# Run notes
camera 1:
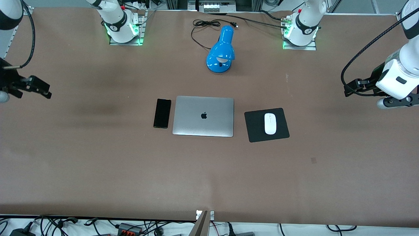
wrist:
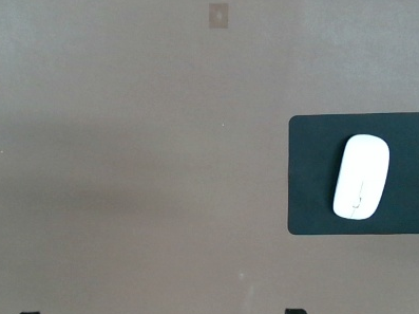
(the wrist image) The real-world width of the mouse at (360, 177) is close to six centimetres.
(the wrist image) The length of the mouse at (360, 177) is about eleven centimetres.
